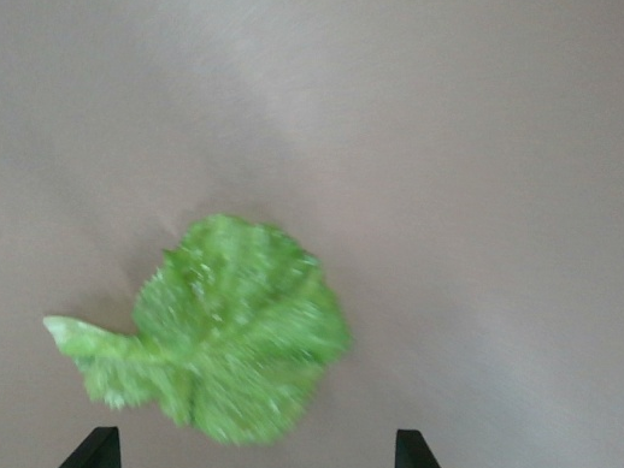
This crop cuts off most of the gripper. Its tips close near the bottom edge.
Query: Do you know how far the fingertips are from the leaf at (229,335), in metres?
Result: 0.104 metres
